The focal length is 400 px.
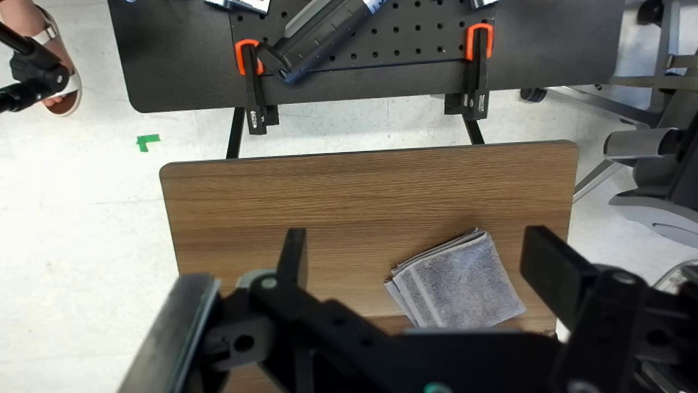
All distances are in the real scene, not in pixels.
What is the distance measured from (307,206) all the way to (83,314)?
1339 millimetres

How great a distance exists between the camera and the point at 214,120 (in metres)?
1.283

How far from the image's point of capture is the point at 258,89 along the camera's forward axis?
0.480m

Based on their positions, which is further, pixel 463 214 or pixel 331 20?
pixel 463 214

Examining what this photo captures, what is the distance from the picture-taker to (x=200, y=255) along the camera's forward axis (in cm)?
65.2

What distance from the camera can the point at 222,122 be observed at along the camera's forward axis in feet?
4.221

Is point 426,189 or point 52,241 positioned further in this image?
point 52,241

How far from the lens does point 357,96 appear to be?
515mm

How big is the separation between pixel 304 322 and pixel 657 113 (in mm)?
1261

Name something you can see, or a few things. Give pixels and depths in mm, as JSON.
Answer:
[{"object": "black bench", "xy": [180, 60], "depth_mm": 500}, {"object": "table", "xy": [338, 191], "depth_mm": 628}, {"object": "towel", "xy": [461, 284], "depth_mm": 667}]

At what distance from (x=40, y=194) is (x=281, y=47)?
4.288 feet

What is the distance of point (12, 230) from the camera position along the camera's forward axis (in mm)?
1377

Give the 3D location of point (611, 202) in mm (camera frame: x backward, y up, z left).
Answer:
(-997, -10, -648)

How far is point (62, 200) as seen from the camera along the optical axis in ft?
4.439

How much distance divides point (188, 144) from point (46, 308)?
854 mm

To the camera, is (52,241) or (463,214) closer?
(463,214)

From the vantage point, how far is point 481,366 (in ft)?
0.279

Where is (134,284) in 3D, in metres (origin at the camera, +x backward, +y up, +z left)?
(-1.462, -0.313, 0.790)
